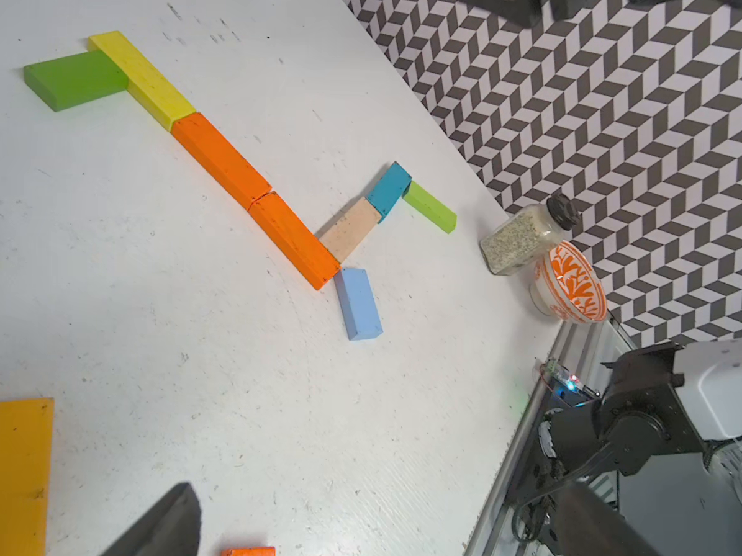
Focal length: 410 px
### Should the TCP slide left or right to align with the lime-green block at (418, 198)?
To line up with the lime-green block at (418, 198), the gripper must shift right.

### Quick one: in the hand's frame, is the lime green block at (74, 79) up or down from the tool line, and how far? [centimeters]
To line the gripper up with the lime green block at (74, 79) in its own frame, it must move 5.6 centimeters up.

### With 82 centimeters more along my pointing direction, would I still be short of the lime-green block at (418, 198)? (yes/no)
No

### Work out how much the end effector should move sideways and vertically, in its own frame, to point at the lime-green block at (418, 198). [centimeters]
To line the gripper up with the lime-green block at (418, 198) in its own frame, it should move 7.8 centimeters right and 8.9 centimeters down.

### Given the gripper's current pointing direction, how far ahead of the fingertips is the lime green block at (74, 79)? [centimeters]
To be level with the lime green block at (74, 79), the gripper must still advance 27.3 centimeters.

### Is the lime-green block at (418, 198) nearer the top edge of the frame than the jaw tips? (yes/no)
Yes.

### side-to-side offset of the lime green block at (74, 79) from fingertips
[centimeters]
For the fingers to line up with the lime green block at (74, 79), the hand should shift 21.3 centimeters left.

